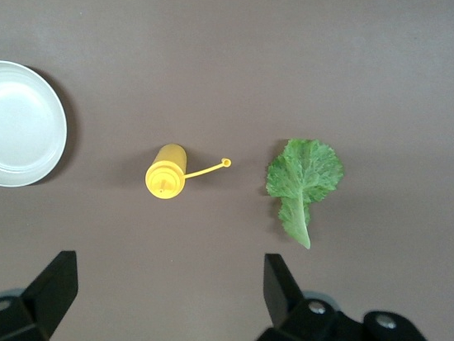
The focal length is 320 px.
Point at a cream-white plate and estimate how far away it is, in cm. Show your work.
Location: (2, 114)
Endpoints: (4, 61), (4, 186)
Apparent size = 186 − 61 = 125 px
Actual size ≈ 20.0 cm
Distance = focal length × actual size ÷ apparent size = 320 × 20.0 ÷ 125 = 51.2 cm
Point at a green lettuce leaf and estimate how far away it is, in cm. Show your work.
Location: (306, 171)
Endpoints: (282, 221), (320, 141)
Apparent size = √((320 − 282)² + (221 − 141)²) = 89 px
Actual size ≈ 14.1 cm
Distance = focal length × actual size ÷ apparent size = 320 × 14.1 ÷ 89 = 50.7 cm
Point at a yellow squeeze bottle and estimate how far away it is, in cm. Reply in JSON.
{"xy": [165, 176], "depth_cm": 37.4}
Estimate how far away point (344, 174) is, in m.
0.52
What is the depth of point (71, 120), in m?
0.52
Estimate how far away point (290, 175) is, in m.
0.51
